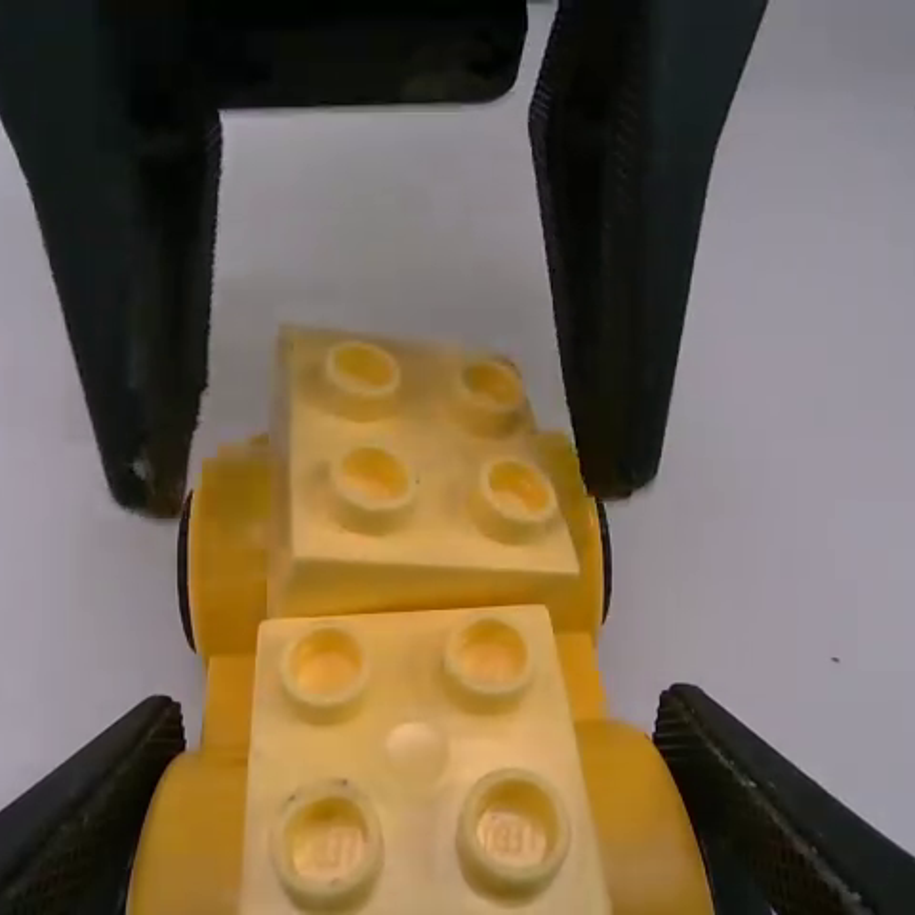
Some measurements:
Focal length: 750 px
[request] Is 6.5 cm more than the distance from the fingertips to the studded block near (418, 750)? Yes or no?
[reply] Yes.
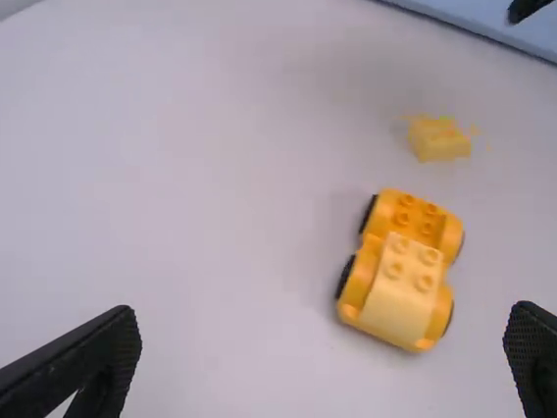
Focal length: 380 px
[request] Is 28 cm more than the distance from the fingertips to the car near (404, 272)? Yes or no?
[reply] Yes.
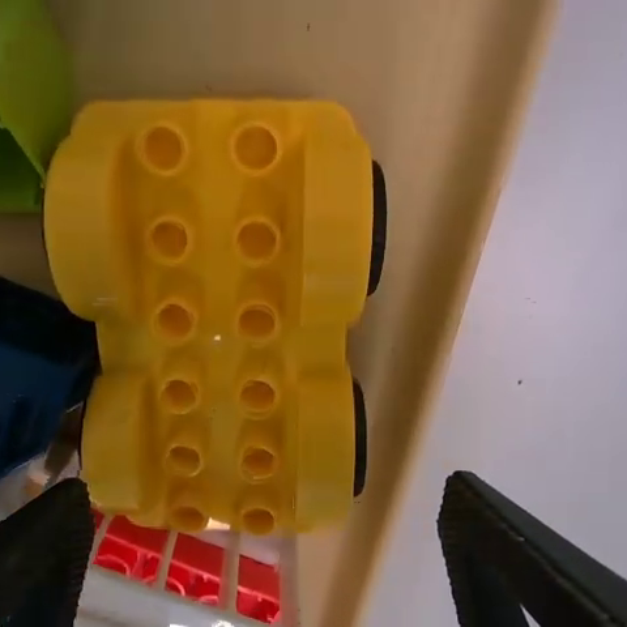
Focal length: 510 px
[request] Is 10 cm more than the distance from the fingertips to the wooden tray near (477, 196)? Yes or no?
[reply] Yes.
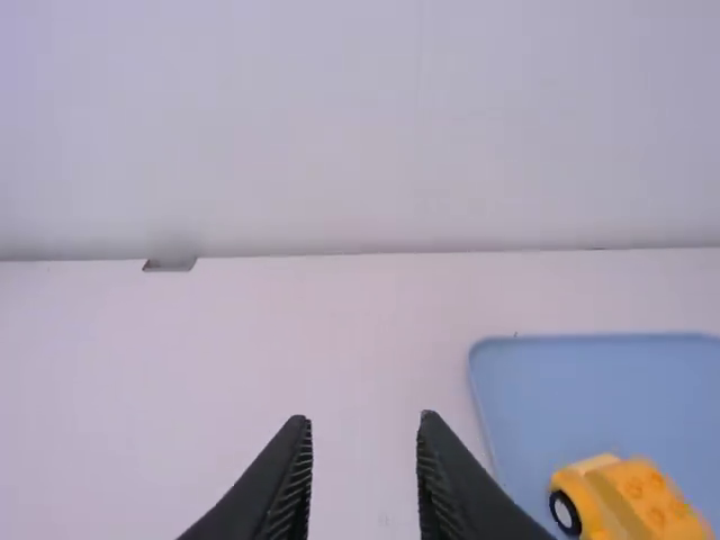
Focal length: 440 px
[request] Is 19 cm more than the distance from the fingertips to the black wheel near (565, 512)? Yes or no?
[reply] No.
